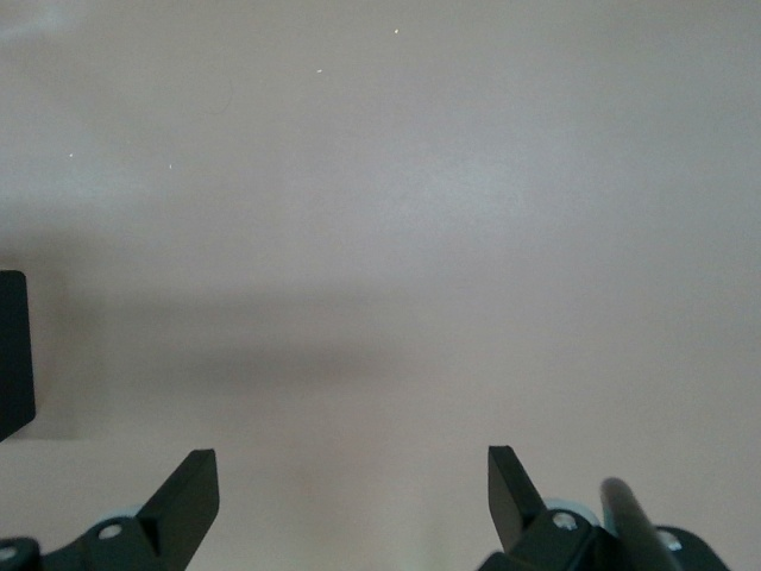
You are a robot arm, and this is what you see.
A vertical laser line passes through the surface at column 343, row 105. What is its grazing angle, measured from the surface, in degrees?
90°
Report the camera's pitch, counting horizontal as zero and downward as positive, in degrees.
83°
